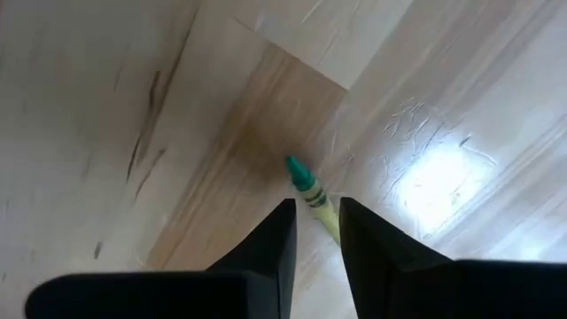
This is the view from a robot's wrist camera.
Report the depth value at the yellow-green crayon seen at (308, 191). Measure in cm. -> About 11.1 centimetres from the camera.
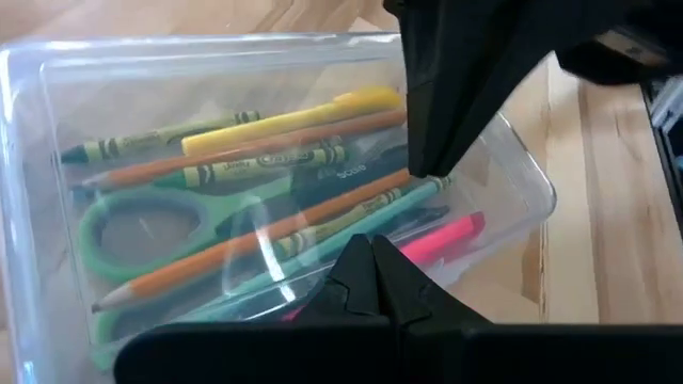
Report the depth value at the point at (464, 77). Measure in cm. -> About 13.4 centimetres from the camera.
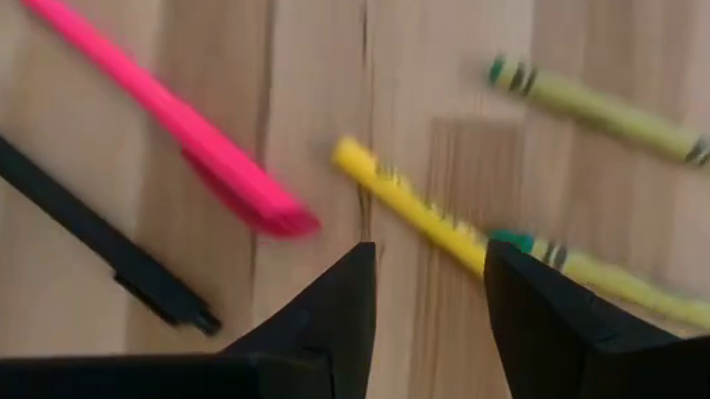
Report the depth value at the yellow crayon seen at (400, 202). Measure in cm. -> About 14.4 centimetres from the camera.
